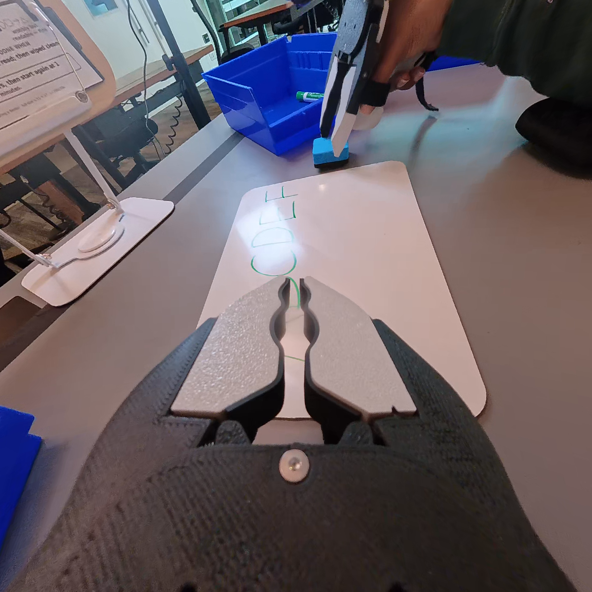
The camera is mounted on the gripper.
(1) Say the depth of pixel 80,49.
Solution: The depth is 0.307 meters.
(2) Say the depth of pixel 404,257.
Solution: The depth is 0.235 meters.
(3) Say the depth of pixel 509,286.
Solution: The depth is 0.193 meters.
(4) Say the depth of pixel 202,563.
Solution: The depth is 0.038 meters.
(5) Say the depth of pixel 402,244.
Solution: The depth is 0.246 meters.
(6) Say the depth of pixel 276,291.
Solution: The depth is 0.112 meters.
